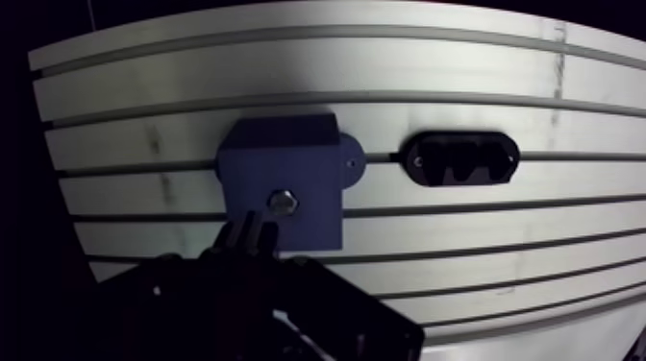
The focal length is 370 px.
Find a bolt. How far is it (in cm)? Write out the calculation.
Pixel: (284, 202)
Opposite edges: (268, 203), (298, 203)
Apparent span = 298 - 268 = 30 px
Physical span ≈ 1.9 cm
Depth = focal length * physical span / apparent span = 370 * 1.9 / 30 = 23.4 cm
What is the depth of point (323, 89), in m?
0.267
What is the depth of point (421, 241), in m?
0.328
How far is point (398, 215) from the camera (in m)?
0.317
